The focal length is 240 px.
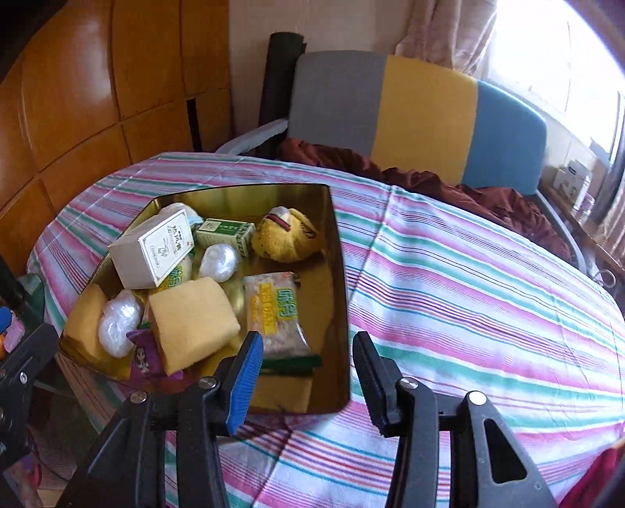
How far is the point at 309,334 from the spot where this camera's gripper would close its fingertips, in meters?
0.089

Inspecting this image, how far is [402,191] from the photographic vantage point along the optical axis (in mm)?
408

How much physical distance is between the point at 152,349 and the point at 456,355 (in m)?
0.275

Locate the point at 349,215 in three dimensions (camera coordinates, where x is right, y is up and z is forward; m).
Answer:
(0.062, 0.084, 0.343)

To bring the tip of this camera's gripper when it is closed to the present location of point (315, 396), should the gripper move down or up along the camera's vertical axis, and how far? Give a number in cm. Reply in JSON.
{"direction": "down", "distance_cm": 6.3}

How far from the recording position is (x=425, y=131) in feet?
2.306

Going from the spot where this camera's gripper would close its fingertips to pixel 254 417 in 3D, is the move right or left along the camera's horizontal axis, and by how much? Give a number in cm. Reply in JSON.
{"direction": "left", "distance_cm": 3.6}

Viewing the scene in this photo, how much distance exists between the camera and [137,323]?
7.53 inches

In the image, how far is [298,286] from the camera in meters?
0.252

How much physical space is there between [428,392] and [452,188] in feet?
1.547

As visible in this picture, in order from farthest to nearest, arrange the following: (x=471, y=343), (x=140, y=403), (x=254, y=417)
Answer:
(x=471, y=343) → (x=254, y=417) → (x=140, y=403)

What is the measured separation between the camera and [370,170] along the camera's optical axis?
0.483m

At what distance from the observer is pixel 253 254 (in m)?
0.283

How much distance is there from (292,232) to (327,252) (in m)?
0.051

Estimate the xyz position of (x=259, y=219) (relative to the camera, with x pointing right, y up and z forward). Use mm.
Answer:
(-69, 76, 335)

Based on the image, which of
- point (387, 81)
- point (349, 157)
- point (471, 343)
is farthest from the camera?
point (387, 81)

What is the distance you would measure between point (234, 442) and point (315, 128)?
101.9 cm

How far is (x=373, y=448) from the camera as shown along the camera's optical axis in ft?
0.471

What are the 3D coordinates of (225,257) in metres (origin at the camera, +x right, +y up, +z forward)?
(-0.081, 0.015, 0.228)

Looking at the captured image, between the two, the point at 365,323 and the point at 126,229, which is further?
the point at 126,229

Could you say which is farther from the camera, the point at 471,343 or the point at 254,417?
the point at 471,343

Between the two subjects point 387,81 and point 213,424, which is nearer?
point 213,424

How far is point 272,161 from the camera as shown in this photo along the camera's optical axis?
491 mm

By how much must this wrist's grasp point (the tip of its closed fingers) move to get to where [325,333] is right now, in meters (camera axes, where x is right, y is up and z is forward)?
(0.016, -0.019, 0.087)

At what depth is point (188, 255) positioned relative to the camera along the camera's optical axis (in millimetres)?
264

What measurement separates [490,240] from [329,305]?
32.7 centimetres

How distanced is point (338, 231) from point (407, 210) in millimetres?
209
